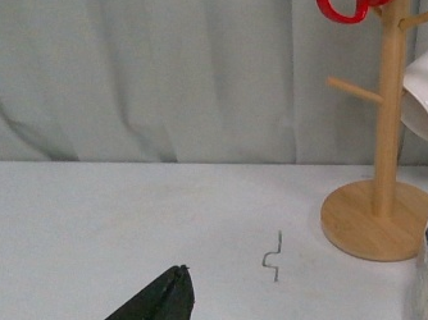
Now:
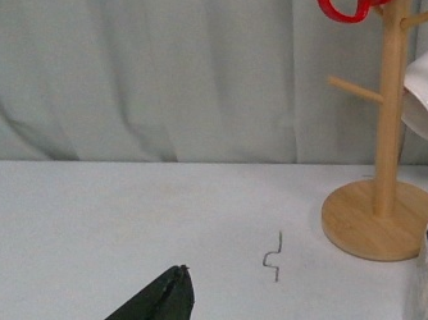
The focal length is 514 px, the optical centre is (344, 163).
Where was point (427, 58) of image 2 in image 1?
[426, 58]
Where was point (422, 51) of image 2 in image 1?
[421, 52]
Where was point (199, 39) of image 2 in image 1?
[198, 39]
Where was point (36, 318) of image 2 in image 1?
[36, 318]
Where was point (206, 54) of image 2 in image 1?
[206, 55]
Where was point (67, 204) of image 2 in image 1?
[67, 204]
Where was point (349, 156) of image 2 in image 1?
[348, 157]
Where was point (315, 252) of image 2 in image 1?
[315, 253]
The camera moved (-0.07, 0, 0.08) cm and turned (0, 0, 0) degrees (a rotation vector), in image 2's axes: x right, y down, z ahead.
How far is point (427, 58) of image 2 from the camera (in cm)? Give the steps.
In image 1: (426, 58)
Lens distortion: small
With the camera's turn undone = (426, 58) rotated by (0, 0, 0) degrees = (426, 58)
Shift in x = 426 - 427 = -1 px, too small to triangulate
Depth by eye: about 46.9 cm
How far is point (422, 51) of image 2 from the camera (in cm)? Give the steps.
In image 1: (421, 52)
Lens distortion: small
With the camera's turn undone = (421, 52) rotated by (0, 0, 0) degrees = (421, 52)
Shift in x = 421 - 422 = -1 px, too small to triangulate
Depth by eye: about 52.0 cm
